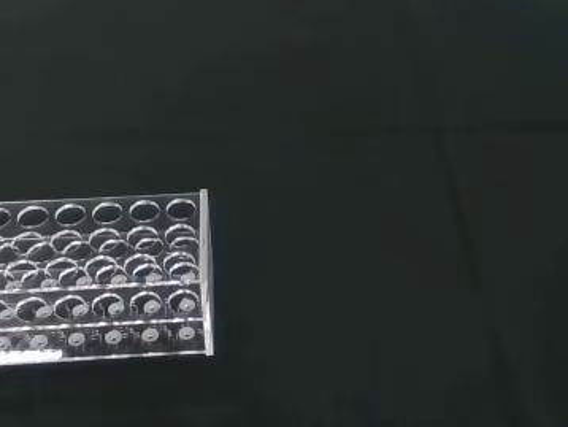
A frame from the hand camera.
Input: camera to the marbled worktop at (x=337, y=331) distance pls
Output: no marbled worktop visible
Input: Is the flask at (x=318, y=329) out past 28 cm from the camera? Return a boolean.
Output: not visible
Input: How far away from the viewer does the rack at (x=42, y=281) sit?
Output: about 66.9 cm
